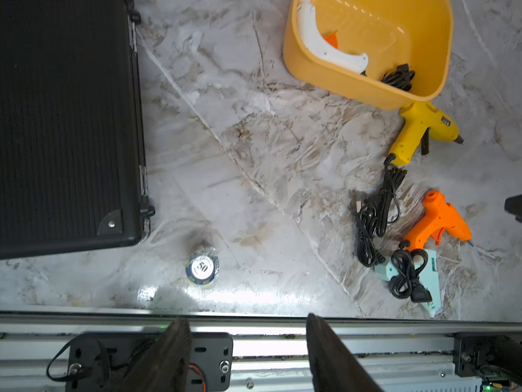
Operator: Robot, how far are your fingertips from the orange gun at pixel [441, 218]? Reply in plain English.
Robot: That's about 42.1 cm.
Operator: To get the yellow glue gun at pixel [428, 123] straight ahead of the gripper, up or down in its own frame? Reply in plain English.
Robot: Move the gripper up.
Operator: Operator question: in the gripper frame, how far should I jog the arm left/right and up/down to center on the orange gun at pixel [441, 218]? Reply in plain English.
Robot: Move 32.1 cm to the right and 9.7 cm down.
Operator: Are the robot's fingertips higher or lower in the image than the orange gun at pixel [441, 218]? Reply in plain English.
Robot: In the image, the robot's fingertips appear lower than the orange gun at pixel [441, 218].
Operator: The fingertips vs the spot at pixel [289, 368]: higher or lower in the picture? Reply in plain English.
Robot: In the picture, the fingertips appear higher than the spot at pixel [289, 368].
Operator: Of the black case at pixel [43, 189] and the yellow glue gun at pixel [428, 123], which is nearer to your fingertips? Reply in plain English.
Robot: The nearer one: the black case.
